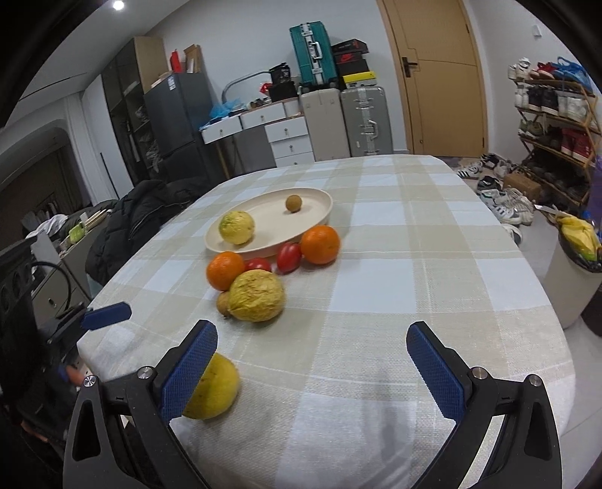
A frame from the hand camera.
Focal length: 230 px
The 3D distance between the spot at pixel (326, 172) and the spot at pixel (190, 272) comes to 39.1 centimeters.
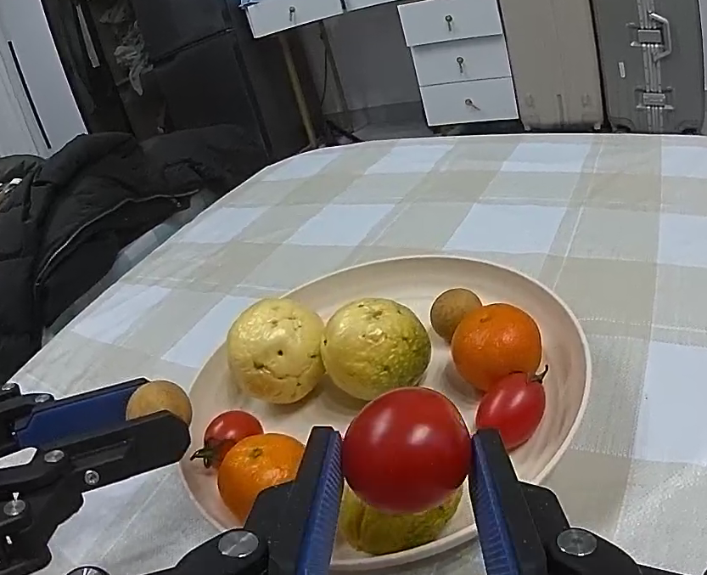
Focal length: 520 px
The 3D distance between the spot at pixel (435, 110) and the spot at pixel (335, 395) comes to 176.2 centimeters.
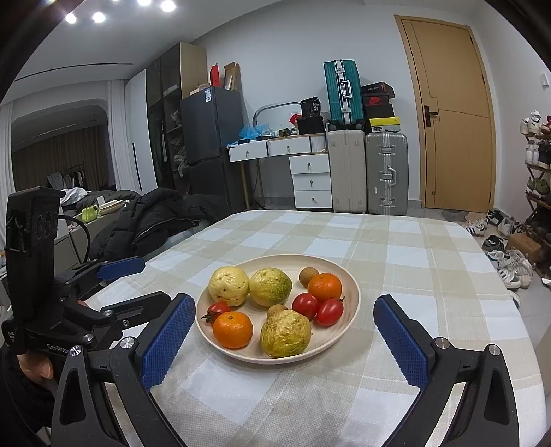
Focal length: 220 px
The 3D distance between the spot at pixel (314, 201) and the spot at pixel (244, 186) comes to 84.0 centimeters.
